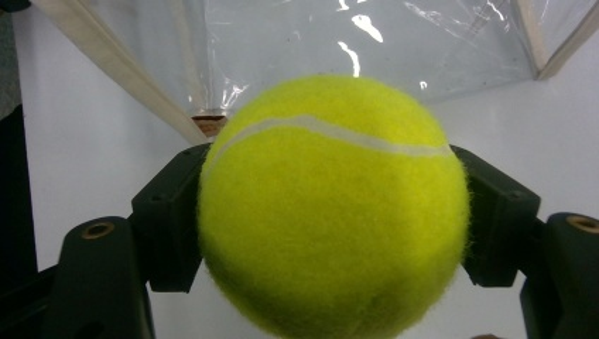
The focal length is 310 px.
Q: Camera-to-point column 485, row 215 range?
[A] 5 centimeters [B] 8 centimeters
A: B
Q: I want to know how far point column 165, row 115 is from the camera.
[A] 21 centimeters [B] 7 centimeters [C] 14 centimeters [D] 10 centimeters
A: C
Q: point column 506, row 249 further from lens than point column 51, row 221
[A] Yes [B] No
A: B
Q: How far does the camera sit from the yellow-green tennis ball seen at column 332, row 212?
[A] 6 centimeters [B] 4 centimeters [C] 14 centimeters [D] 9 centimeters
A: A
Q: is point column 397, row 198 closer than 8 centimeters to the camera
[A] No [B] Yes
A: B
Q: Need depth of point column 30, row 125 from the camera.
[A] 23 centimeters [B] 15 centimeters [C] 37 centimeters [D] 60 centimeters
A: A
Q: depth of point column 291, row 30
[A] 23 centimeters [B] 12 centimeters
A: A
